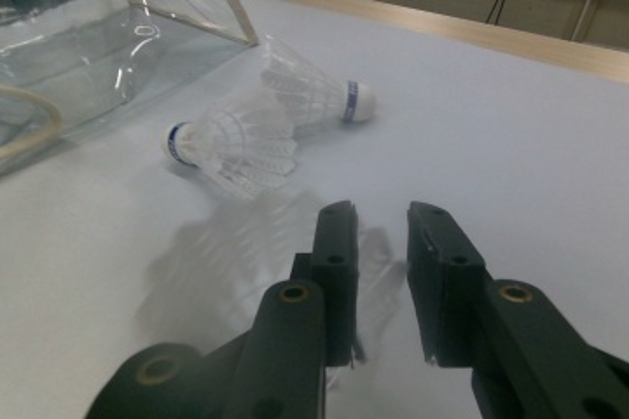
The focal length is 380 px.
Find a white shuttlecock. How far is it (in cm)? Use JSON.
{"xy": [318, 98], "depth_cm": 24.0}
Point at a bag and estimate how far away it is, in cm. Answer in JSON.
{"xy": [79, 56], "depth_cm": 35.3}
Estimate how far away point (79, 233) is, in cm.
20.8
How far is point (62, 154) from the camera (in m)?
0.256
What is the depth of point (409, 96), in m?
0.284
